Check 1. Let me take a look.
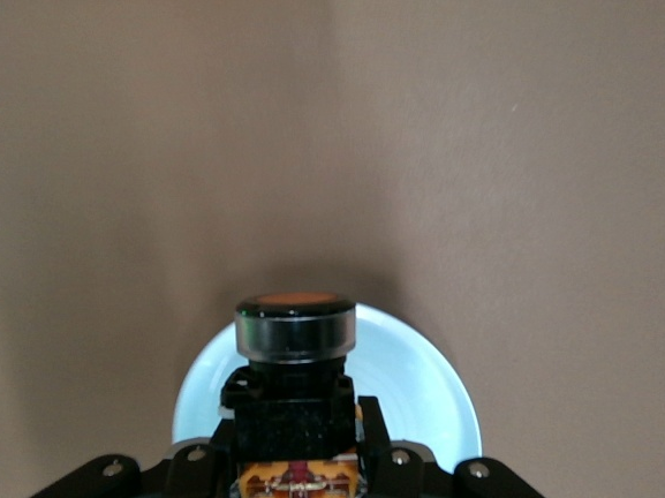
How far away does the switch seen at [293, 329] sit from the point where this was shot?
It's roughly 126 millimetres from the lens.
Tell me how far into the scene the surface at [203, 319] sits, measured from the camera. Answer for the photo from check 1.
286 millimetres, roughly.
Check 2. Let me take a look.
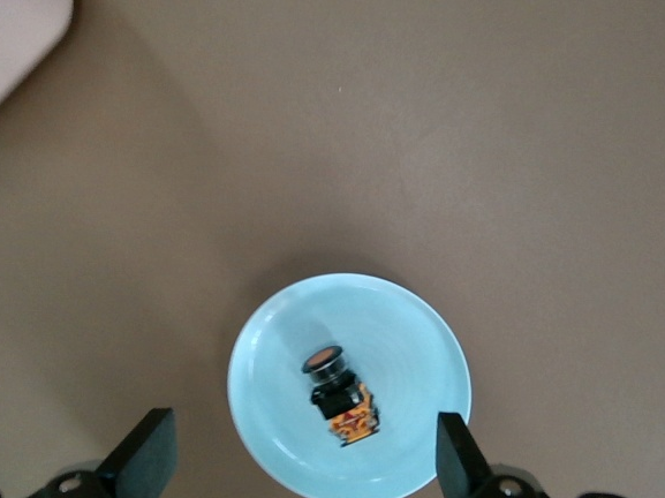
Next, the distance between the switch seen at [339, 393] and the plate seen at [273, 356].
roughly 59 millimetres
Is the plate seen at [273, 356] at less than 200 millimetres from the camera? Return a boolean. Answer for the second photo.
False
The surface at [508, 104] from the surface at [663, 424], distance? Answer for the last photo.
Looks like 262 millimetres.
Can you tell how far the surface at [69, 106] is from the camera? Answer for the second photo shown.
353 millimetres.
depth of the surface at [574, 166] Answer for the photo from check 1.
Approximately 253 millimetres.
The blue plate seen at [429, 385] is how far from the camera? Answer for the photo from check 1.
Roughly 262 millimetres from the viewpoint.
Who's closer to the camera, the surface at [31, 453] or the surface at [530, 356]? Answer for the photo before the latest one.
Pretty sure it's the surface at [530, 356].
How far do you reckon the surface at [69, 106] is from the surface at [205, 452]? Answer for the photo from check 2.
Around 298 millimetres.
